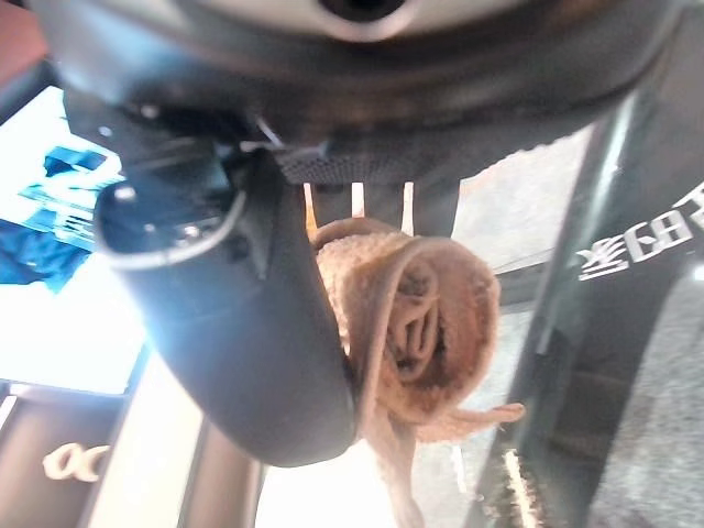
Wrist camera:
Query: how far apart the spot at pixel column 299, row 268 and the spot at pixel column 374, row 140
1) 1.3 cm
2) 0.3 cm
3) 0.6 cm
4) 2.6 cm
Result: 4
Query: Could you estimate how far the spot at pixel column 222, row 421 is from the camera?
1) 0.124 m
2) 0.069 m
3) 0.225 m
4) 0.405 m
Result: 2
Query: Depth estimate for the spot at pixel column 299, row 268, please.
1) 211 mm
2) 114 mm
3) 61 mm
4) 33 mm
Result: 3
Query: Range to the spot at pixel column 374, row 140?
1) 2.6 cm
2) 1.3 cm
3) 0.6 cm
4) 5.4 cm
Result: 4
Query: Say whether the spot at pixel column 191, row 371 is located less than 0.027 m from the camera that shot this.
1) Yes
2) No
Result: 2
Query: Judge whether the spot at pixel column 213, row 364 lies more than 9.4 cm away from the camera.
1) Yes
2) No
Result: 2
